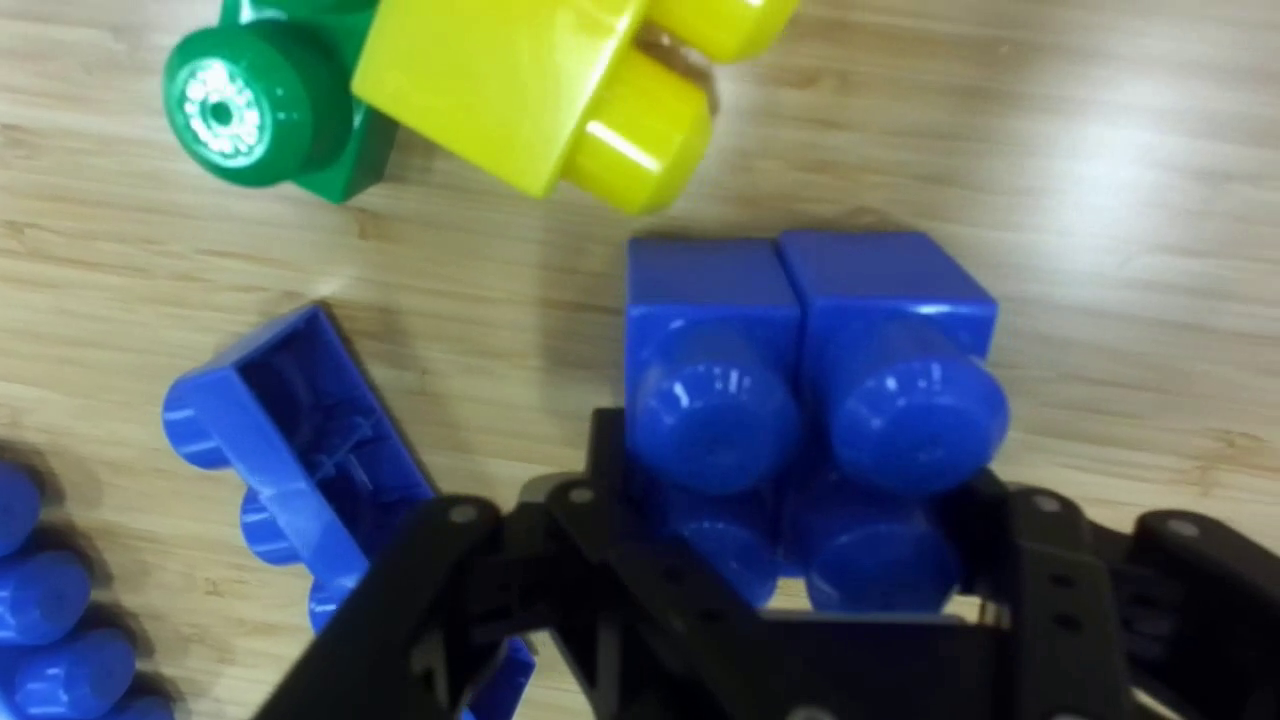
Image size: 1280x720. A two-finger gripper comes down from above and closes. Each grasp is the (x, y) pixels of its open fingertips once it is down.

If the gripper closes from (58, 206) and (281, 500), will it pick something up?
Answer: No

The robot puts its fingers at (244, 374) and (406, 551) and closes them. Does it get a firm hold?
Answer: No

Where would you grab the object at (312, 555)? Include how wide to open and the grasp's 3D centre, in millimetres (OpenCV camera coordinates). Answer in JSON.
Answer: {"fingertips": [[234, 483], [415, 425]], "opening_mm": 59, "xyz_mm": [-84, 24, 193]}

